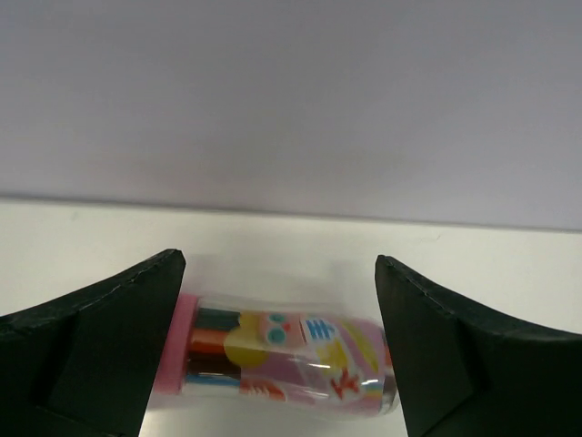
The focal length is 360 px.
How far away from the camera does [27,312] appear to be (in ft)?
0.272

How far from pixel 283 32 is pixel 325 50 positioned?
14mm

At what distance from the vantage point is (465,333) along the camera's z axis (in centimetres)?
7.2

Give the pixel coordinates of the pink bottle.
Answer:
[291, 350]

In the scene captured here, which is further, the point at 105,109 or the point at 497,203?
the point at 497,203

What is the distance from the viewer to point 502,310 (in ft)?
0.745

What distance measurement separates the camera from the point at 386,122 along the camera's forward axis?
0.139 meters

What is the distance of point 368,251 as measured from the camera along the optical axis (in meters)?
0.214

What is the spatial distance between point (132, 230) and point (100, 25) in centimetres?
10.9

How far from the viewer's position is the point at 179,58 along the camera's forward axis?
105 mm

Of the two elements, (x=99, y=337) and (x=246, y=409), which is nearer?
(x=99, y=337)

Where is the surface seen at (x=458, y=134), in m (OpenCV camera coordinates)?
(0.070, -0.037, 0.149)

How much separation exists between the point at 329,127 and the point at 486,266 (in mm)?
162

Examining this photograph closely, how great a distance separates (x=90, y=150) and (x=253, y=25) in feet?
0.296

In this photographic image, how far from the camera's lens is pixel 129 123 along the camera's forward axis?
131 millimetres

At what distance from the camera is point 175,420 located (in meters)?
0.162

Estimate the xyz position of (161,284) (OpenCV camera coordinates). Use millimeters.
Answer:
(-47, 23, 129)

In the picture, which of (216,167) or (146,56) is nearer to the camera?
(146,56)
